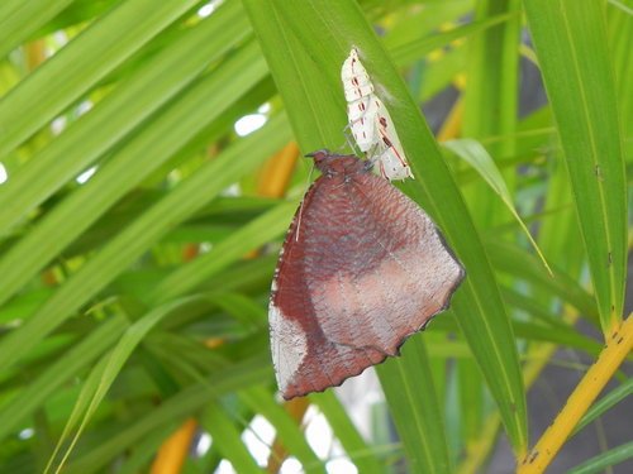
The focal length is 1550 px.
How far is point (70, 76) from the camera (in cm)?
34.2
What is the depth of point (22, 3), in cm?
32.7
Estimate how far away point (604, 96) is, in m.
0.31
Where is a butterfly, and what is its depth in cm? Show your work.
Location: (352, 277)
Endpoints: (304, 393), (388, 183)
Apparent size = sqrt((388 - 304)^2 + (393 - 183)^2) = 226 px
Actual size ≈ 4.1 cm
Depth = focal length * actual size / apparent size = 1550 * 4.1 / 226 = 28.1 cm
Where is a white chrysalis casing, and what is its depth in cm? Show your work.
Location: (372, 121)
Endpoints: (346, 60), (396, 178)
Apparent size = sqrt((396 - 346)^2 + (178 - 60)^2) = 128 px
Actual size ≈ 2.4 cm
Depth = focal length * actual size / apparent size = 1550 * 2.4 / 128 = 29.1 cm
